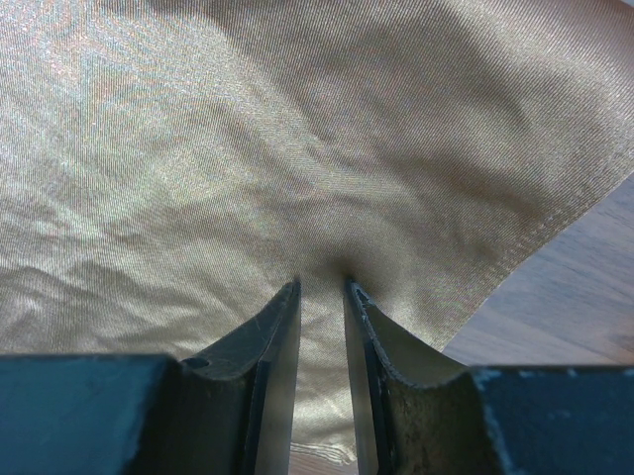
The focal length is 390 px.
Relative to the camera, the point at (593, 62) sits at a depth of 10 centimeters.
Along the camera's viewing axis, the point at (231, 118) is 12 centimeters out.
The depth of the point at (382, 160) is 12 centimeters.
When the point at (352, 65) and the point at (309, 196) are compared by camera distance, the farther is the point at (309, 196).
